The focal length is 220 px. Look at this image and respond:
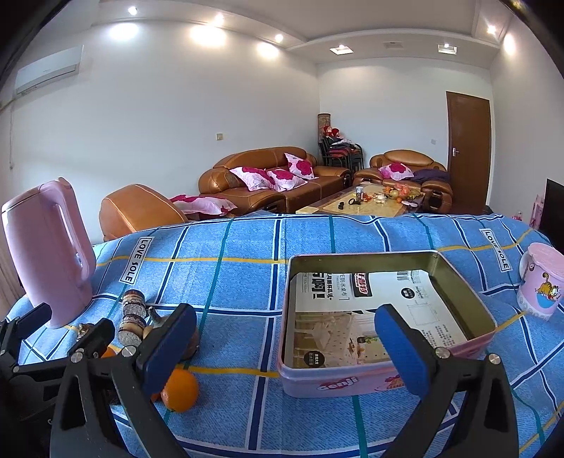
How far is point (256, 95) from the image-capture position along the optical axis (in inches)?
102.08

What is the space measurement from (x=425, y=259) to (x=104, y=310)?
1.500 ft

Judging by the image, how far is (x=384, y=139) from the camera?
3.37 m

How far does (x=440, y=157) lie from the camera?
286.4 centimetres

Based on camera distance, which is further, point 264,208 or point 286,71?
point 286,71

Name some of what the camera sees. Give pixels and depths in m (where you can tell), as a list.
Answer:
- small pink cup (541, 282)
- open pink tin (356, 379): 0.124 m

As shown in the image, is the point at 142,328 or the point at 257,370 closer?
the point at 257,370

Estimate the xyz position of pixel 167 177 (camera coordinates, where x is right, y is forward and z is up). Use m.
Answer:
(-1.246, 2.003, 0.695)

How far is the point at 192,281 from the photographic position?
0.876ft

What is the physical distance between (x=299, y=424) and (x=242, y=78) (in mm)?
3330

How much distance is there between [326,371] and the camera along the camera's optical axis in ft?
0.40

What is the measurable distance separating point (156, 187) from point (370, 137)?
3.63 m

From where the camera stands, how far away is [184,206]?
126.9cm

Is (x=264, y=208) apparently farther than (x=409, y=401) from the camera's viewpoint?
Yes

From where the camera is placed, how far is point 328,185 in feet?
8.90

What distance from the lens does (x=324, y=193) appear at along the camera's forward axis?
104.26 inches

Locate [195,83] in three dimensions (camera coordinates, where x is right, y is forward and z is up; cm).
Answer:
(-104.9, 186.8, 187.1)

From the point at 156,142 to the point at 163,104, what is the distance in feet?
1.47
